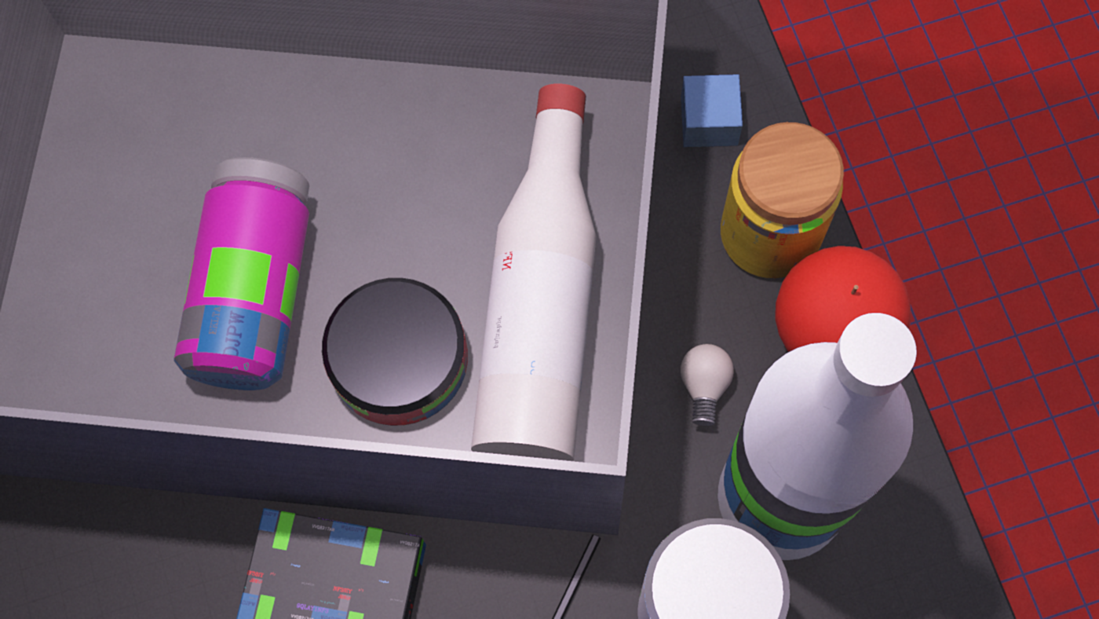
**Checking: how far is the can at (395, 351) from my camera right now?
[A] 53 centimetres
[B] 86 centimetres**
[B]

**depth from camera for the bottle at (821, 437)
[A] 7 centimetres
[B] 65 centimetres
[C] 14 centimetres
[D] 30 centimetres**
[B]

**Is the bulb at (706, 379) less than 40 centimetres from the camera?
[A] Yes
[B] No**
[B]

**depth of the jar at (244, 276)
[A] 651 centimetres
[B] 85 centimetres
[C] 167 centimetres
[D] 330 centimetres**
[B]

